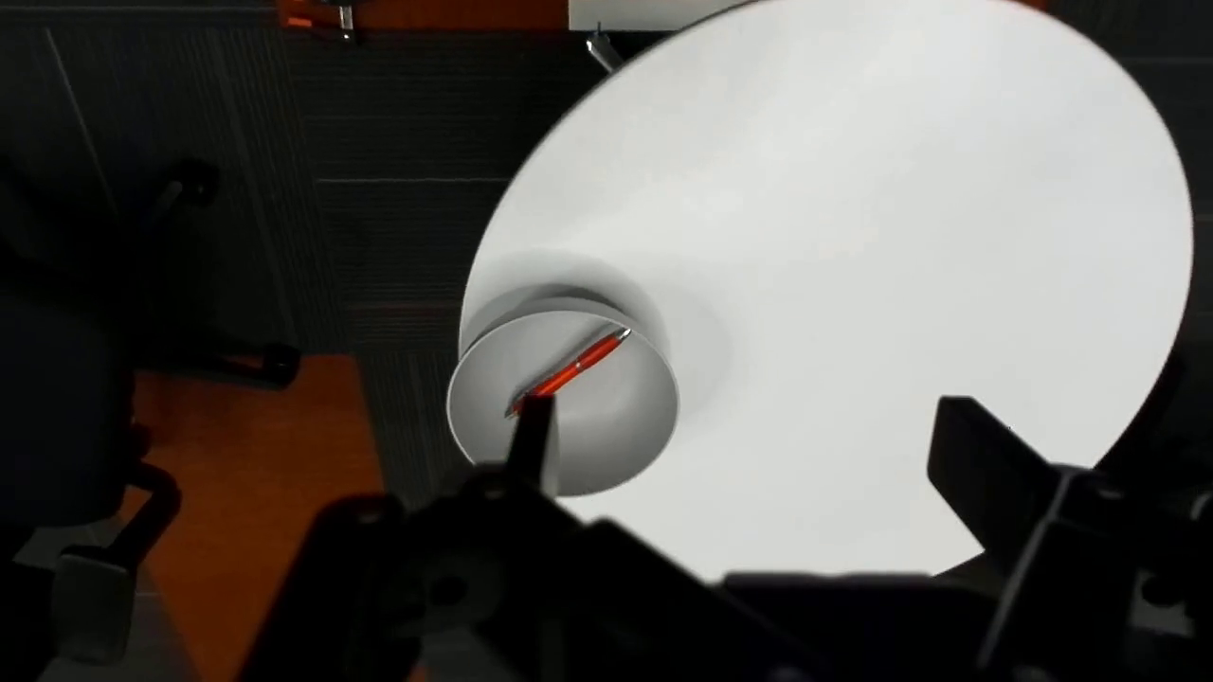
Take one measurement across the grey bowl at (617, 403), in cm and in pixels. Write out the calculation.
Actual size ~ 16.9 cm
Opposite edges: (463, 355), (671, 433)
Size in the image = sqrt((671 - 463)**2 + (433 - 355)**2) = 222 px
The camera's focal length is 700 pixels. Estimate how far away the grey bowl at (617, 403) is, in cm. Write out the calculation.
Distance = focal length * actual size / size in the image = 700 * 16.9 / 222 = 53.3 cm
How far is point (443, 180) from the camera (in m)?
1.248
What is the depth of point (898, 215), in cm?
52.5
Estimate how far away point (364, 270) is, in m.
1.333
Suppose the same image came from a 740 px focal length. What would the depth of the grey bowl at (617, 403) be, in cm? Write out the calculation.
Distance = focal length * actual size / size in the image = 740 * 16.9 / 222 = 56.3 cm
